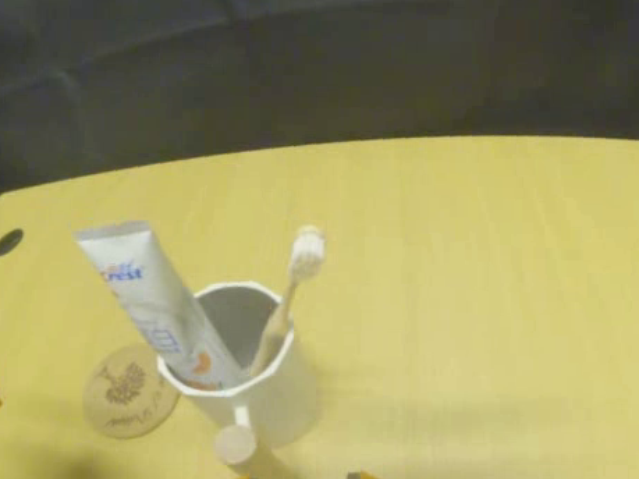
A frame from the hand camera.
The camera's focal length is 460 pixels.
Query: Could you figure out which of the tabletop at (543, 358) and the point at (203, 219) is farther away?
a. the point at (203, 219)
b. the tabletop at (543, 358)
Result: a
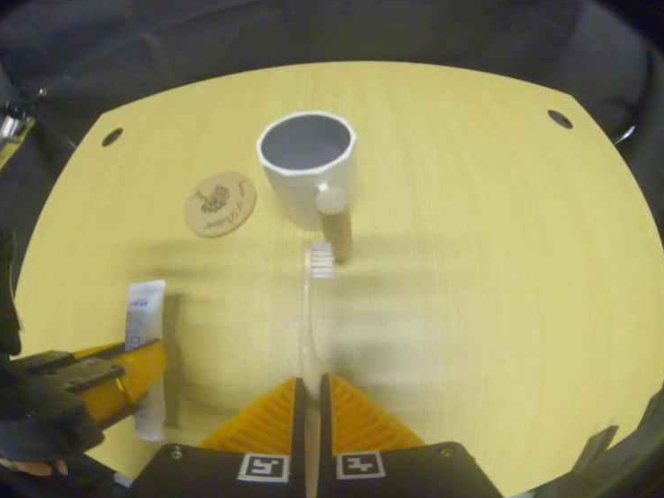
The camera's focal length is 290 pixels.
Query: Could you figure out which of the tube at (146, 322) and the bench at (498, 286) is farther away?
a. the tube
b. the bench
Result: b
